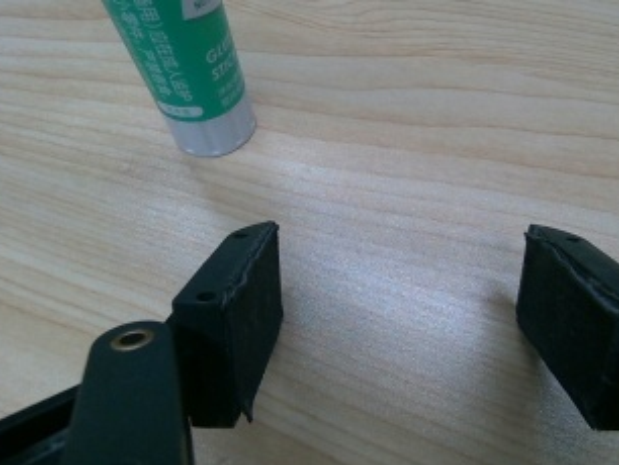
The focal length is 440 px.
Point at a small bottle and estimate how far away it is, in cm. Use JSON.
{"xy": [174, 31], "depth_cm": 9.5}
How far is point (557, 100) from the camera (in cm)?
14.2
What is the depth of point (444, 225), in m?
0.12
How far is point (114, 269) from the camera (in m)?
0.11
